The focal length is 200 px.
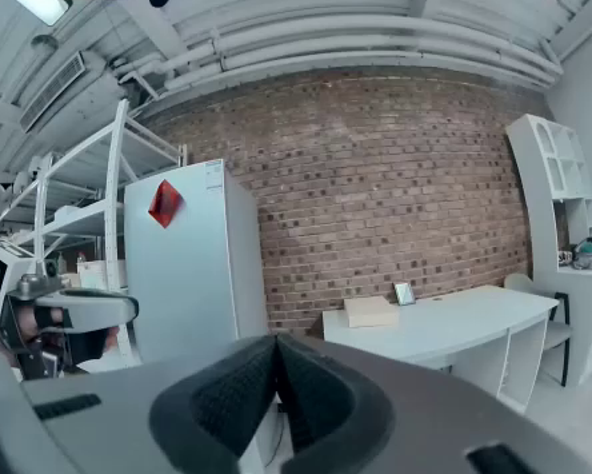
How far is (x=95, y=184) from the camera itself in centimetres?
121.7

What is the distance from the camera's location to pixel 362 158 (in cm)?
129.5

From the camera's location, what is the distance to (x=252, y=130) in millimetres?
1360

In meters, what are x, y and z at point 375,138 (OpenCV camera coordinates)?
(0.561, -0.684, 1.297)

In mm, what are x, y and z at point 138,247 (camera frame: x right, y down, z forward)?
(-669, 45, 708)

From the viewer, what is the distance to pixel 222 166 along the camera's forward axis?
0.71 meters

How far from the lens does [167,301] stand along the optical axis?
2.254ft

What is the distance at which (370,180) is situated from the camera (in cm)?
128.3

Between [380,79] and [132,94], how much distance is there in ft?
6.99

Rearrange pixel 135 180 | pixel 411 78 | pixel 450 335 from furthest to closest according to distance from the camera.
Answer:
pixel 411 78 > pixel 135 180 > pixel 450 335

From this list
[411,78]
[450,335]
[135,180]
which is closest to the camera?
[450,335]

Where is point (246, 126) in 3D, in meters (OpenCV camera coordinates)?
(-0.360, -0.830, 1.366)

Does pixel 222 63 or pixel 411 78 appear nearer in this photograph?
pixel 222 63

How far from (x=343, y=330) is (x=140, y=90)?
253.2 centimetres

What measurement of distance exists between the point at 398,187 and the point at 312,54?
1.16 metres

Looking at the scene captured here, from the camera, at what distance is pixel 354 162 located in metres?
1.30

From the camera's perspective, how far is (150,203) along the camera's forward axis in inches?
28.19

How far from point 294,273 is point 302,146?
86.0 centimetres

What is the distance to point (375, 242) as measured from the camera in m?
1.26

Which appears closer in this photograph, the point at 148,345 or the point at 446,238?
the point at 148,345

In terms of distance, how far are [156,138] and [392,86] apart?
175.8cm

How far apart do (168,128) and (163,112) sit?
226 mm

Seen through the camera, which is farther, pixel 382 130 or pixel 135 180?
pixel 382 130
